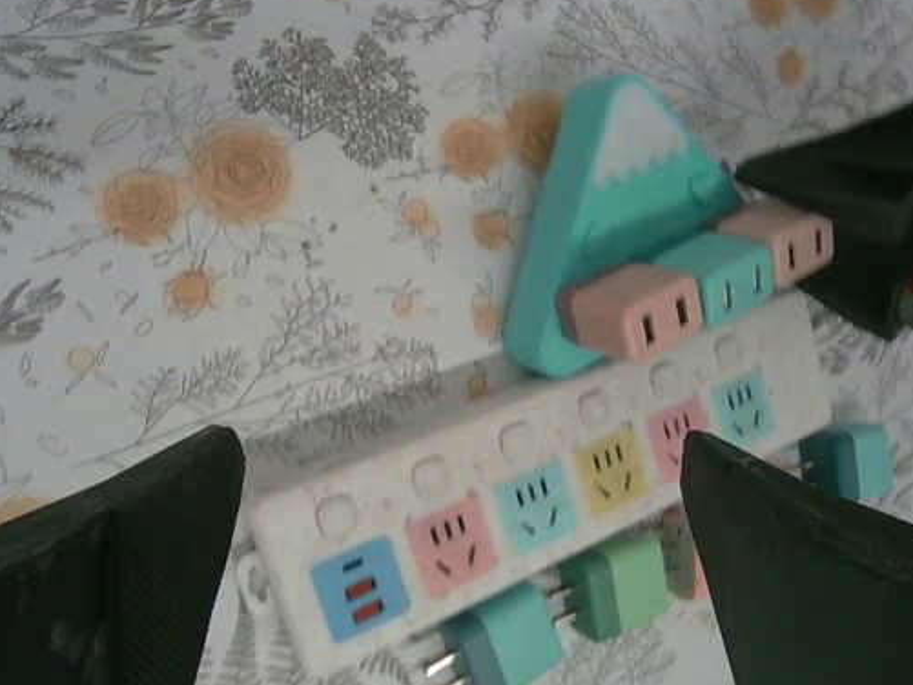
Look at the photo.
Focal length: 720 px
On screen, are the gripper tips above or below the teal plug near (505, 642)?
The gripper tips appear above the teal plug near (505, 642) in the photo.

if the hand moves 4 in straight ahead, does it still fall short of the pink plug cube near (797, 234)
Yes.

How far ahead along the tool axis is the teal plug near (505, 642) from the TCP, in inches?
0.9 in from the fingertips.

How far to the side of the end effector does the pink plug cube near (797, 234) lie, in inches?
5.7 in right.

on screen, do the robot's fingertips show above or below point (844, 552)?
In the camera image, the robot's fingertips are above point (844, 552).

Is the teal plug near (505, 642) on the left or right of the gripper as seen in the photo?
Should be right.

